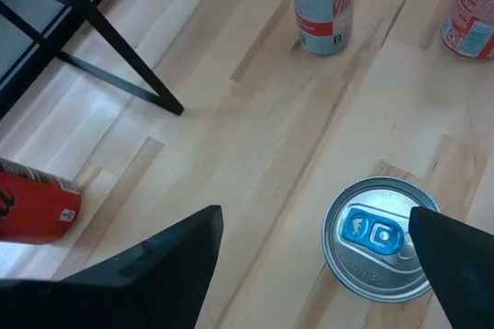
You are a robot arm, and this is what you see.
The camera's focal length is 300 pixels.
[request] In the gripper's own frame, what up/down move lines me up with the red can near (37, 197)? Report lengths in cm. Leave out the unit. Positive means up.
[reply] -5.4
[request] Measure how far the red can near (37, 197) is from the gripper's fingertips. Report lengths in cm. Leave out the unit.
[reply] 26.5
